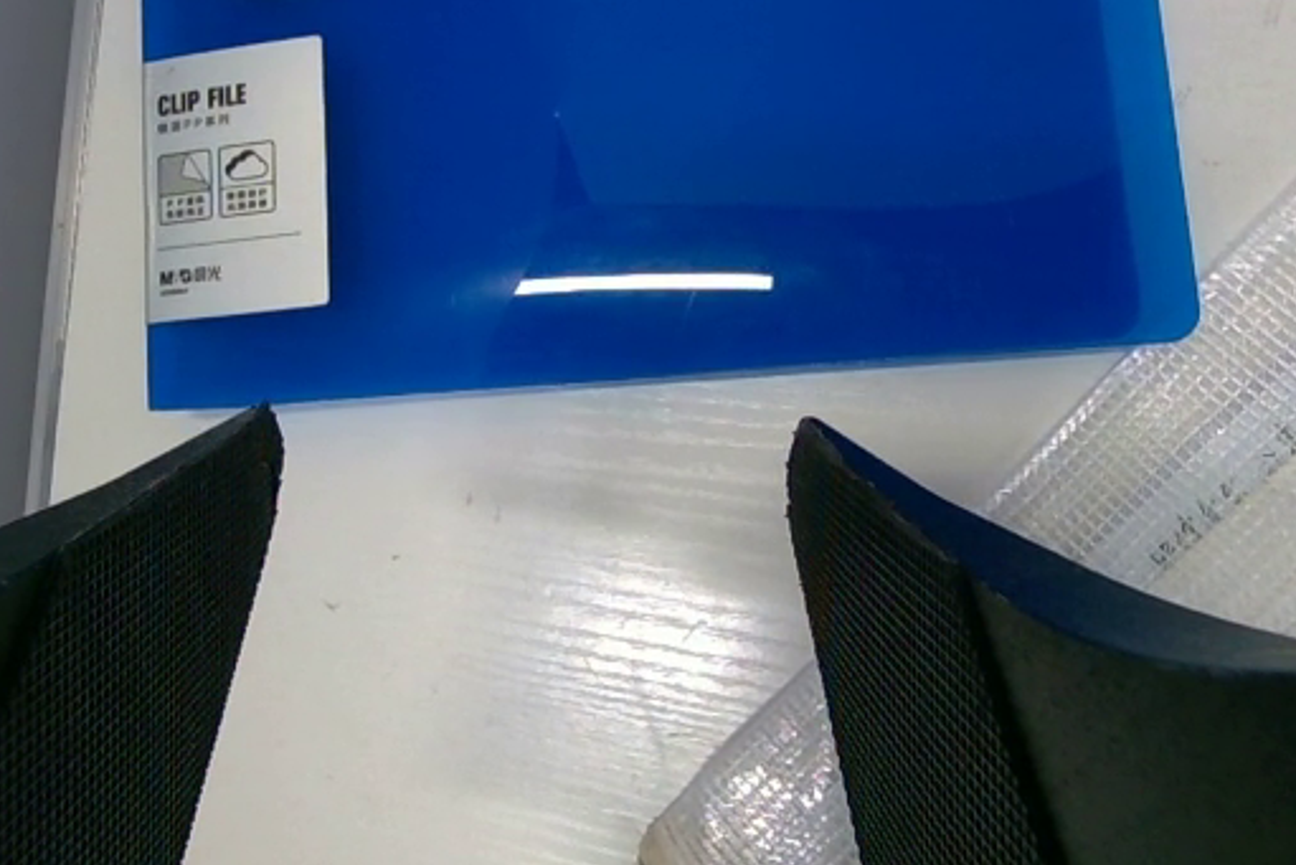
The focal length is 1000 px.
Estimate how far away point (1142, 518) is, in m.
0.206
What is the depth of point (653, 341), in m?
0.235
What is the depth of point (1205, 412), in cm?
20.5
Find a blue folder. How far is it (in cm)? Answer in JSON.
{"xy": [736, 21], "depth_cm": 23.6}
